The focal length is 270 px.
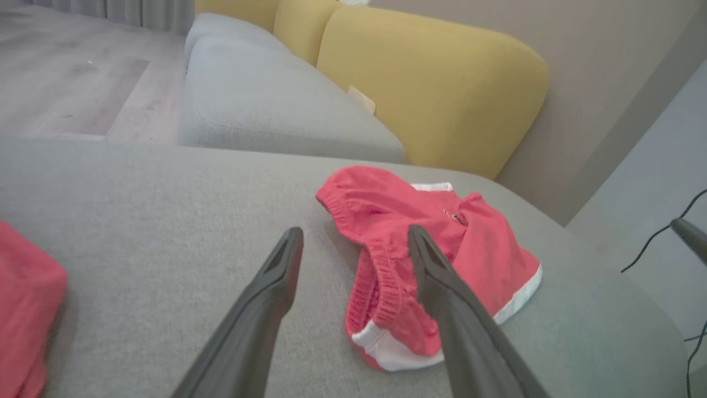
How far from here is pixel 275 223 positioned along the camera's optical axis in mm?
259

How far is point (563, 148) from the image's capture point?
0.750 m

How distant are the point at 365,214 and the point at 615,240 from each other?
102.3 cm

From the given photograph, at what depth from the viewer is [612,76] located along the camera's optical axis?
645 millimetres

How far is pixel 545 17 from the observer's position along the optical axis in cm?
77.5

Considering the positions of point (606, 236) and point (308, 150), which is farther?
point (606, 236)

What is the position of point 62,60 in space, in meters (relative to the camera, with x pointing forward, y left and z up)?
(1.370, 1.596, 0.828)

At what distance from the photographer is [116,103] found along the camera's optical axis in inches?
45.33

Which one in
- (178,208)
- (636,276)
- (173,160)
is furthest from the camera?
(636,276)

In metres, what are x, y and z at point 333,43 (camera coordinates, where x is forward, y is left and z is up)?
(1.321, 0.101, 0.832)

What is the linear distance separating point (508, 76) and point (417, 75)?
26.1 cm

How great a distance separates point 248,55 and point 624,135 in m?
1.234

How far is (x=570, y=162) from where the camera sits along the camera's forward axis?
738mm

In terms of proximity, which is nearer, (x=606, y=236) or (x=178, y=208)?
(x=178, y=208)

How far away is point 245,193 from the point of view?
285 millimetres

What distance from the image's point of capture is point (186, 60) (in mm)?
1426

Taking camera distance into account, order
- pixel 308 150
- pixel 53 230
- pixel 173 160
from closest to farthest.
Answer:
pixel 53 230, pixel 173 160, pixel 308 150

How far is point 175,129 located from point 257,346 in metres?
1.335

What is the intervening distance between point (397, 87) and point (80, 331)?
93.3 centimetres

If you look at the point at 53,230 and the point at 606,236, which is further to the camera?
the point at 606,236

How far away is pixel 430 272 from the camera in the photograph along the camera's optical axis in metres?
0.081

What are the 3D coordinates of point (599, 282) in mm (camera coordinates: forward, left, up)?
(391, -369, -107)

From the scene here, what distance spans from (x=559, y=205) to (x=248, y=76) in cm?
99.8
